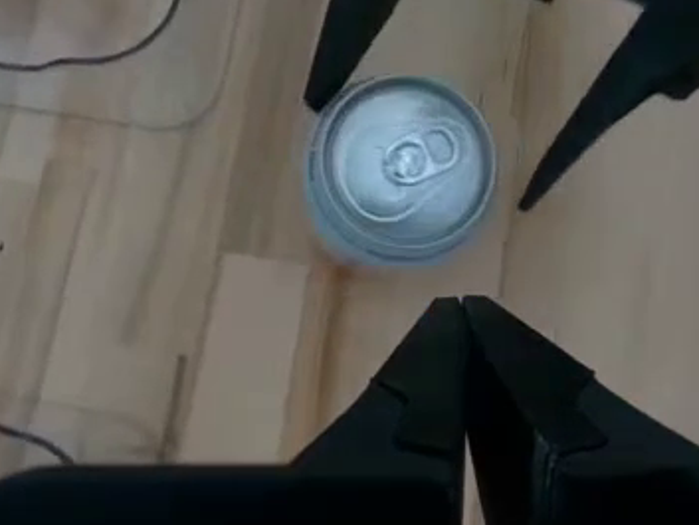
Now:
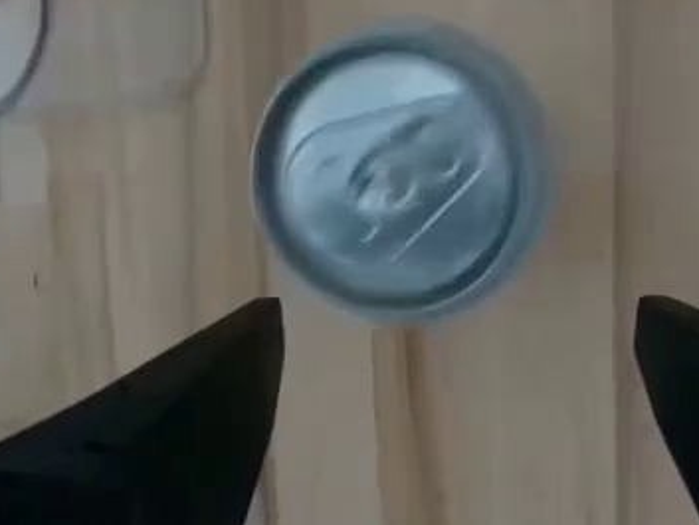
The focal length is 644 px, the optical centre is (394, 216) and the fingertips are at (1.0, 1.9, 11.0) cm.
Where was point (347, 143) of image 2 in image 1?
[389, 133]
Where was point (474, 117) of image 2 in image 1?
[467, 141]
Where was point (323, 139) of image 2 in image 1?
[373, 128]
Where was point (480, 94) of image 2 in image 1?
[474, 126]
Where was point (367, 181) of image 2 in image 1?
[399, 155]
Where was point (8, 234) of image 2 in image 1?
out of view
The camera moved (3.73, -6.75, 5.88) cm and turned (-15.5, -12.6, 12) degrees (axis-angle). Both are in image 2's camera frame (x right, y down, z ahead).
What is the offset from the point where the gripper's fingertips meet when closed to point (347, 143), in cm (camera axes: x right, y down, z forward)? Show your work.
Match in image 1: (389, 133)
Lens distortion: small
With the camera's turn undone = (389, 133) rotated by (15.5, 12.6, -12) degrees = (499, -71)
Parallax in y = -71 − 143 = -214 px
Pixels from centre = -71 − 216 = -287 px
Depth = (focal length × move down − pixels from centre × move ahead) ÷ parallax = (644 × (-6.75) − (-287) × 5.88) ÷ (-214) = (-4347 − (-1687.56)) ÷ (-214) = -2659.44 ÷ (-214) = 12.4 cm
Right of the camera = (x − centre x) × depth ÷ focal length = (347 − 394) × 12.4 ÷ 644 = -0.9 cm
Down from the camera = (y − centre y) × depth ÷ focal length = (143 − 216) × 12.4 ÷ 644 = -1.4 cm
Offset = (right, down, depth) − fingertips = (-0.9, -1.4, 12.4) − (1.0, 1.9, 11.0) = (-1.9, -3.3, 1.4) cm
Would closing now pinch that exact spot? no
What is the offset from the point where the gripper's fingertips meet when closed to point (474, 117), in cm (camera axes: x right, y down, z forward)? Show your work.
Match in image 1: (467, 141)
Lens distortion: small
With the camera's turn undone = (467, 141) rotated by (15.5, 12.6, -12) degrees = (588, -86)
Parallax in y = -86 − 117 = -203 px
Pixels from centre = -86 − 216 = -302 px
Depth = (focal length × move down − pixels from centre × move ahead) ÷ parallax = (644 × (-6.75) − (-302) × 5.88) ÷ (-203) = (-4347 − (-1775.76)) ÷ (-203) = -2571.24 ÷ (-203) = 12.7 cm
Right of the camera = (x − centre x) × depth ÷ focal length = (474 − 394) × 12.7 ÷ 644 = 1.6 cm
Down from the camera = (y − centre y) × depth ÷ focal length = (117 − 216) × 12.7 ÷ 644 = -2.0 cm
Offset = (right, down, depth) − fingertips = (1.6, -2.0, 12.7) − (1.0, 1.9, 11.0) = (0.6, -3.9, 1.7) cm
Would closing now pinch that exact spot? no
